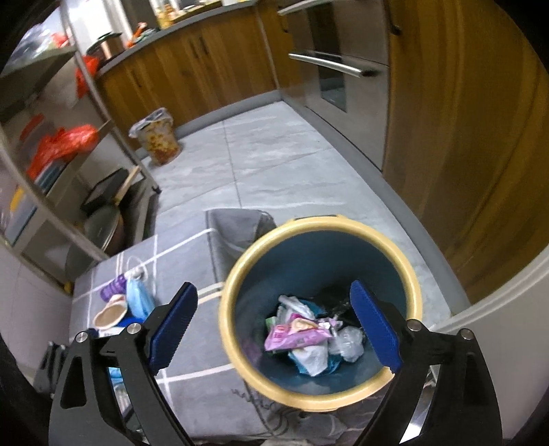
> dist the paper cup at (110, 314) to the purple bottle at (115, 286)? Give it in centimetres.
Approximately 7.4 centimetres
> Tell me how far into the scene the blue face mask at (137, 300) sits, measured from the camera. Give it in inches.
Approximately 11.2 inches
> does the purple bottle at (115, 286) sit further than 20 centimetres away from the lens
Yes
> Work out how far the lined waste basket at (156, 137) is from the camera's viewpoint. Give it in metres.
Approximately 0.982 metres
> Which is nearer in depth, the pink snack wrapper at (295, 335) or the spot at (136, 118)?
The pink snack wrapper at (295, 335)
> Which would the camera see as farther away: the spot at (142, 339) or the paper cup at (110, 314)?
The paper cup at (110, 314)
